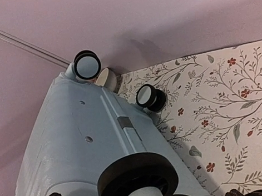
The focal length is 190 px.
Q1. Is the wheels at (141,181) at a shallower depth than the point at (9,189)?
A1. Yes.

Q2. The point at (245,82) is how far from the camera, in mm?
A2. 273 mm.

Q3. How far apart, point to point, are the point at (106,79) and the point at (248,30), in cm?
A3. 49.4 cm.

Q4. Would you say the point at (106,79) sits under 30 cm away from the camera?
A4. No.

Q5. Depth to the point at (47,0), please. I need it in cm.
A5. 38.0 cm.

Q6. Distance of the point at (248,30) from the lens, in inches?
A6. 10.4 in.

